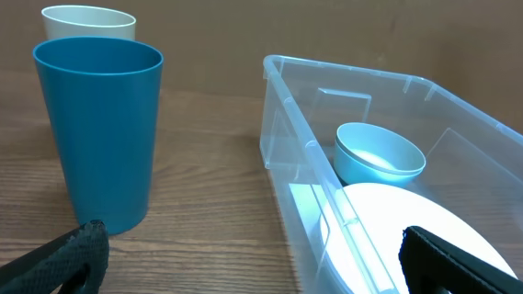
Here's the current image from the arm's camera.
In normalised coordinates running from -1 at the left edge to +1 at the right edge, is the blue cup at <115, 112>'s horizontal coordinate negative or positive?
negative

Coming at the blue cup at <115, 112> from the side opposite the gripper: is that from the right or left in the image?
left

